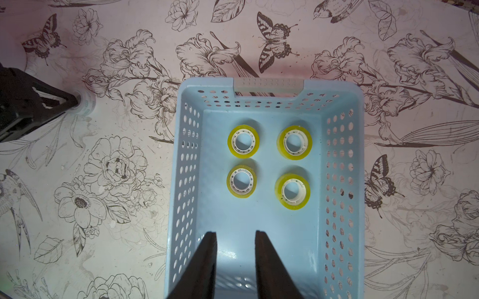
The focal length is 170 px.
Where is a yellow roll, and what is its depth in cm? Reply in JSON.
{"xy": [297, 202], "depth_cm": 24.9}
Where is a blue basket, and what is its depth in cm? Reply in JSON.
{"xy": [316, 235], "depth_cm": 26.0}
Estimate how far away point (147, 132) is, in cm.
28.4
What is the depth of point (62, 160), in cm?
29.0
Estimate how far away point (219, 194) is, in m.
0.271
